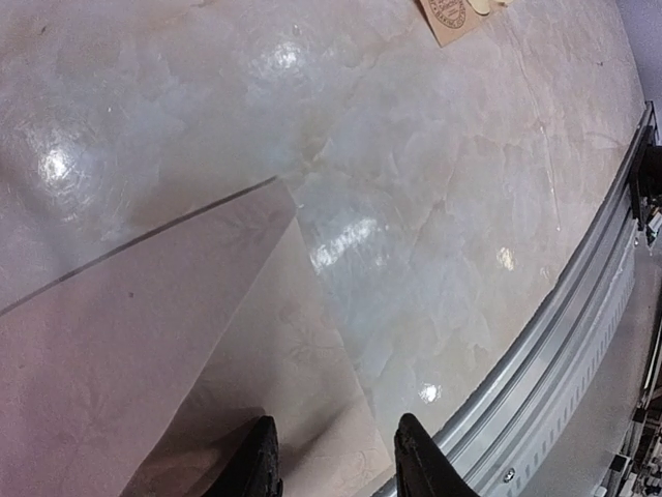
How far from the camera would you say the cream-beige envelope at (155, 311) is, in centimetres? 7.8
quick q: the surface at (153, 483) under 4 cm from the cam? No
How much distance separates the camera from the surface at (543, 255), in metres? 0.175
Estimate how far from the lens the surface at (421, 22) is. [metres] 0.117
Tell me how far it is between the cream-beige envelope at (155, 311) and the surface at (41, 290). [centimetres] 2.9
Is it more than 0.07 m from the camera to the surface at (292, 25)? Yes
